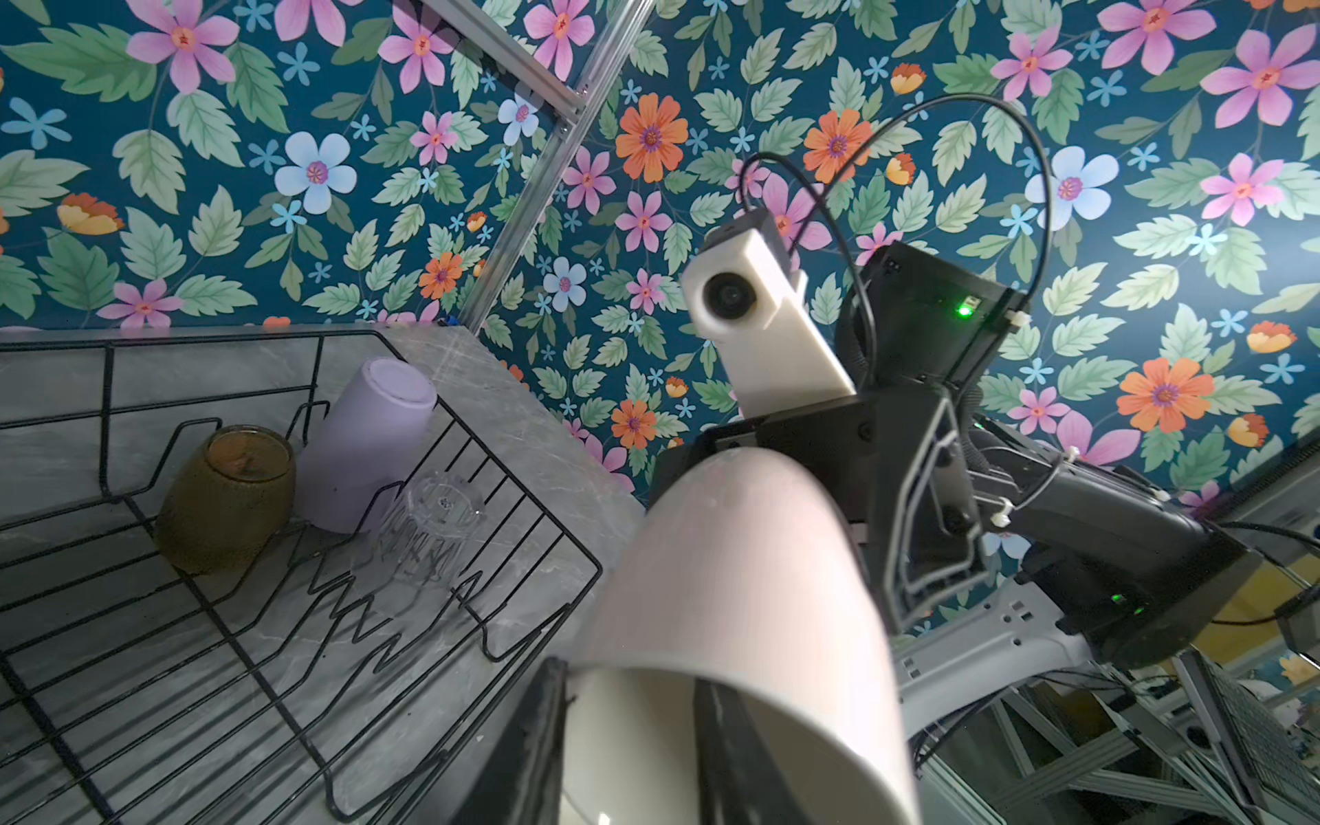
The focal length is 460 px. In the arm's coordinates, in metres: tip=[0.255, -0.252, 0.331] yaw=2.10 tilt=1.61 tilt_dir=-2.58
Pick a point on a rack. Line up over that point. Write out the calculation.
Rack: at (203, 697)
Going straight down, the gripper lands at: (629, 684)
Offset right in the image ≈ -0.122 m
Offset up in the image ≈ 0.134 m, ignoring height (the point only appears below the landing spot because of the viewpoint)
Image right, in the arm's axes = (cos(yaw), sin(yaw)) = (cos(2.10), sin(2.10)) = (-0.505, 0.863)
Image up, in the arm's axes = (-sin(yaw), cos(yaw)) = (-0.863, -0.505)
Move = offset right * image right + offset up * image up = -0.122 * (-0.505, 0.863) + 0.134 * (-0.863, -0.505) = (-0.054, -0.173) m
New position = tip + move = (0.255, -0.252) + (-0.054, -0.173) = (0.201, -0.425) m
Distance to move = sqrt((-0.054)^2 + (-0.173)^2) = 0.181 m
Lined up to begin with (within 0.02 m)? 0.181 >= 0.02, so no
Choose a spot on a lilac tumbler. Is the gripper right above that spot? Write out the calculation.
Lilac tumbler: at (364, 451)
Going straight down, the gripper lands at: (629, 684)
Offset right in the image ≈ -0.127 m
Offset up in the image ≈ 0.261 m
Image right, in the arm's axes = (cos(yaw), sin(yaw)) = (cos(2.10), sin(2.10)) = (-0.505, 0.863)
Image up, in the arm's axes = (-sin(yaw), cos(yaw)) = (-0.863, -0.505)
Move = offset right * image right + offset up * image up = -0.127 * (-0.505, 0.863) + 0.261 * (-0.863, -0.505) = (-0.161, -0.241) m
New position = tip + move = (0.255, -0.252) + (-0.161, -0.241) = (0.094, -0.493) m
Distance to move = sqrt((-0.161)^2 + (-0.241)^2) = 0.290 m
Lined up (within 0.02 m)? 0.290 >= 0.02, so no
